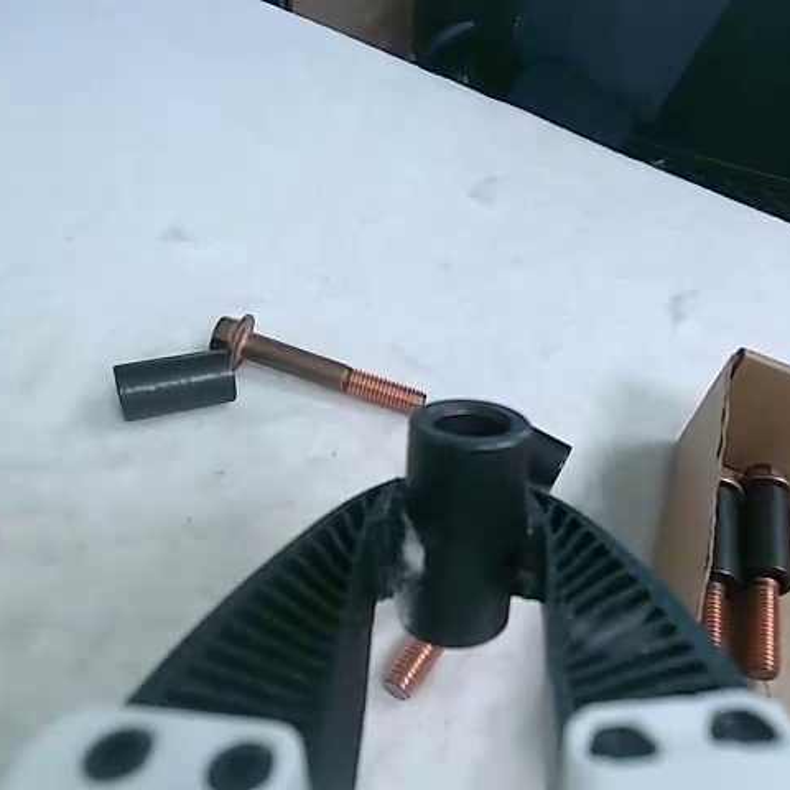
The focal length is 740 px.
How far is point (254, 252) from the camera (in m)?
0.310
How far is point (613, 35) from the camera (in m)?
0.528
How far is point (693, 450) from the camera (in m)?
0.268
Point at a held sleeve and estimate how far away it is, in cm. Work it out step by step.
Pixel: (471, 478)
Opposite edges: (412, 520), (527, 528)
Span in pixels = sqrt((527 - 412)^2 + (528 - 520)^2) = 115 px
Real span: about 2.0 cm
Depth = focal length * real span / span in pixels = 740 * 2.0 / 115 = 12.9 cm
